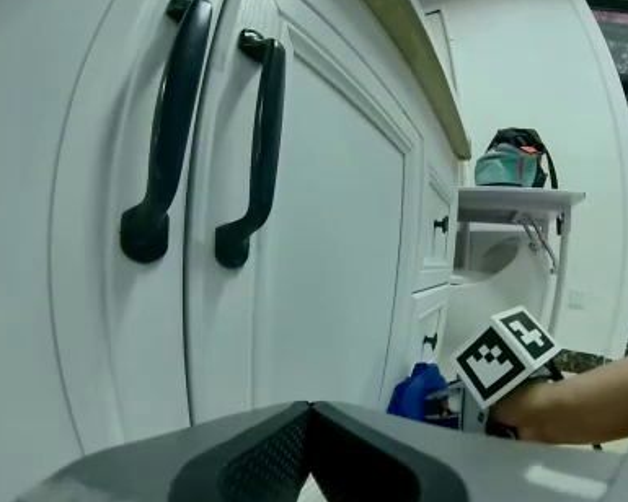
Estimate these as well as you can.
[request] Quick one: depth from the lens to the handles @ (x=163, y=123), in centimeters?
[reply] 6.6 cm
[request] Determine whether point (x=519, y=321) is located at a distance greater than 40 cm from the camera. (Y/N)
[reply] N
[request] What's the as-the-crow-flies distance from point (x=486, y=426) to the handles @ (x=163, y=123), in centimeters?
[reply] 33.3 cm
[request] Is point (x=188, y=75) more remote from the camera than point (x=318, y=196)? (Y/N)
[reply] N
